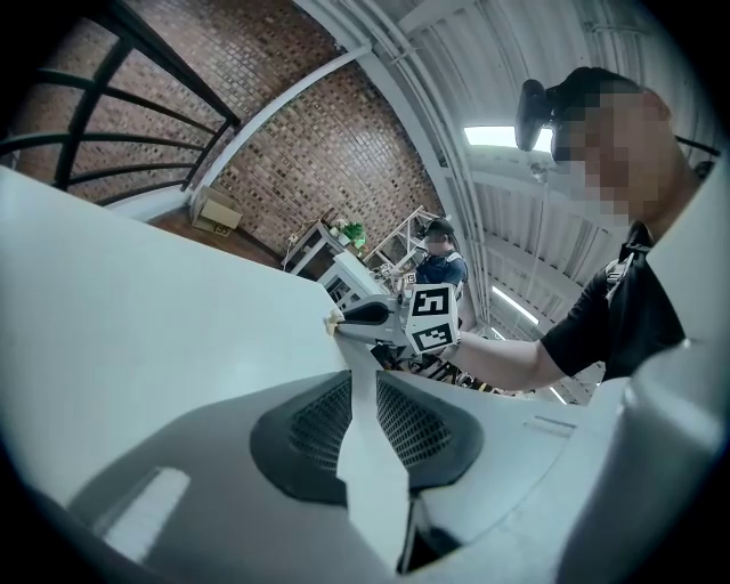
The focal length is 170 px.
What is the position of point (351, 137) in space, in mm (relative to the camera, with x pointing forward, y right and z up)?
(1564, -179, 1690)

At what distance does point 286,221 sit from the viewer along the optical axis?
71.77 inches

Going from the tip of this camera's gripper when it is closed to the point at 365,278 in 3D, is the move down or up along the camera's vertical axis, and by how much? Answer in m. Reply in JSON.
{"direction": "up", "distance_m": 0.122}

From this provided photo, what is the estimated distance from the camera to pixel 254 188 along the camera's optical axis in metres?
1.475

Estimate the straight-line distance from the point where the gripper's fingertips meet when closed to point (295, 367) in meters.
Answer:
0.123

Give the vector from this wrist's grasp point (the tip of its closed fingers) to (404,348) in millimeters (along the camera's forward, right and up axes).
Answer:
(147, 48, -39)

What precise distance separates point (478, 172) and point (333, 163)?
1.831 metres

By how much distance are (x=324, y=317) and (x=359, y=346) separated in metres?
0.098

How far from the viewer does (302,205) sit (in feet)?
5.908

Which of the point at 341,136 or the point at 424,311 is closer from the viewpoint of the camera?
the point at 424,311

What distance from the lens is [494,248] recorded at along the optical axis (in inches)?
110.02

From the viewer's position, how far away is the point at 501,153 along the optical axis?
1.497 metres

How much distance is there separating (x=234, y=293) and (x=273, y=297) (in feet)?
0.217

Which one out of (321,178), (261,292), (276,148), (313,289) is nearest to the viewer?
(261,292)

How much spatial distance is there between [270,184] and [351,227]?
3.321 ft

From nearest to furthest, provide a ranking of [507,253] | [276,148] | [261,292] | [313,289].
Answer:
[261,292] < [313,289] < [276,148] < [507,253]

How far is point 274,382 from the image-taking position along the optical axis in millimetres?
145

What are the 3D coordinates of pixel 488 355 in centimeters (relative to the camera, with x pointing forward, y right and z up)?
(25.7, 21.2, -11.7)

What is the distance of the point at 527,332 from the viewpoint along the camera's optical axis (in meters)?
3.667

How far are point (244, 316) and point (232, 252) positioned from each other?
1.710m

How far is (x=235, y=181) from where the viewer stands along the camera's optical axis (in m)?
1.346

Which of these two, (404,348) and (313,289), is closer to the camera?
(404,348)

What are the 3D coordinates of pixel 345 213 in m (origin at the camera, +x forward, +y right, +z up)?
(2.065, -0.288, 0.943)

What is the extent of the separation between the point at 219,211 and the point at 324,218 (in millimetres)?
1122

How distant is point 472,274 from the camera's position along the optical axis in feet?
13.079

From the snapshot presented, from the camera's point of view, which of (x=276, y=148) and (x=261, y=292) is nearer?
(x=261, y=292)

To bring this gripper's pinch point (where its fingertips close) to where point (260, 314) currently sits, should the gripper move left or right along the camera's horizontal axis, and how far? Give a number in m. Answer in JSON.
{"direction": "left", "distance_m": 0.146}
